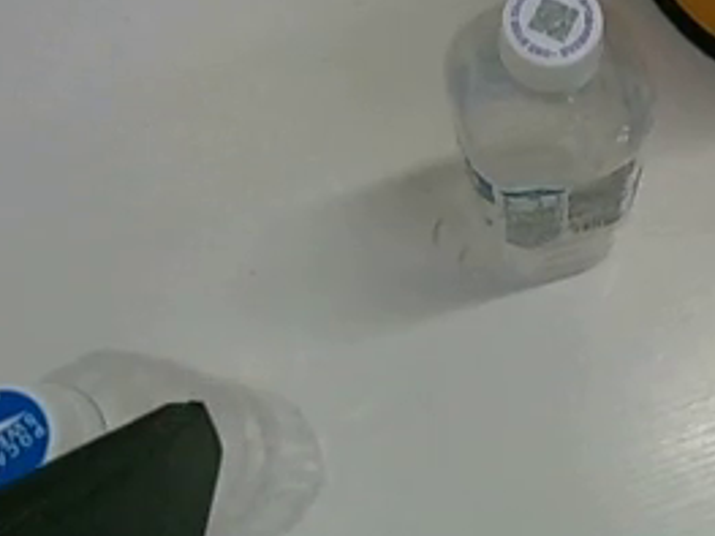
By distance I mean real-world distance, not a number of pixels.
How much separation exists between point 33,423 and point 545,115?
0.166 metres

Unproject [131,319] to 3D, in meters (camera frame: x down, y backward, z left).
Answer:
(0.024, -0.506, 0.099)

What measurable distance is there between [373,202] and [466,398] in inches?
3.97

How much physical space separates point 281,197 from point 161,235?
5.7 centimetres

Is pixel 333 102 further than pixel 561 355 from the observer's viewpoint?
Yes

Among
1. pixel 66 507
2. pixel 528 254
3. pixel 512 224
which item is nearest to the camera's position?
pixel 66 507

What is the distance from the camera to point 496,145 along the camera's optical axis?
0.342m

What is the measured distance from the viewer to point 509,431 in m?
0.465

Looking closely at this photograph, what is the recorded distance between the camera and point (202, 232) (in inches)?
20.12

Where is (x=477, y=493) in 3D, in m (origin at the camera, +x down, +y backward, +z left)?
(0.098, -0.461, -0.052)

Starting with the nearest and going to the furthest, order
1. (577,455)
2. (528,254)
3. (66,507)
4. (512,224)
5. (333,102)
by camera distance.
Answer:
(66,507) → (512,224) → (528,254) → (577,455) → (333,102)

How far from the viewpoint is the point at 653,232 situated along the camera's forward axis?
47.6cm

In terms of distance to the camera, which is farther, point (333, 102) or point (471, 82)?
point (333, 102)

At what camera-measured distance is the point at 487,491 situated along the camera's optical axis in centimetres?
46.0

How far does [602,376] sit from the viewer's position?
46.4 centimetres

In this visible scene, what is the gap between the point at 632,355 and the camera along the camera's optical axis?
1.521 ft

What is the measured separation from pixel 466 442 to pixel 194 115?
20.1 centimetres

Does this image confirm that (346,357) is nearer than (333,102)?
Yes

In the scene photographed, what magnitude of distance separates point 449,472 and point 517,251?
0.107 m

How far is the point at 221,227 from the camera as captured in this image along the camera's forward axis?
51.0cm

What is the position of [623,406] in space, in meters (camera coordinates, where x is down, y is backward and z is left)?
(0.061, -0.458, -0.117)

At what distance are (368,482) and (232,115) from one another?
0.606 ft

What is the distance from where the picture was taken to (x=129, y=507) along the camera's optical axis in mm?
127
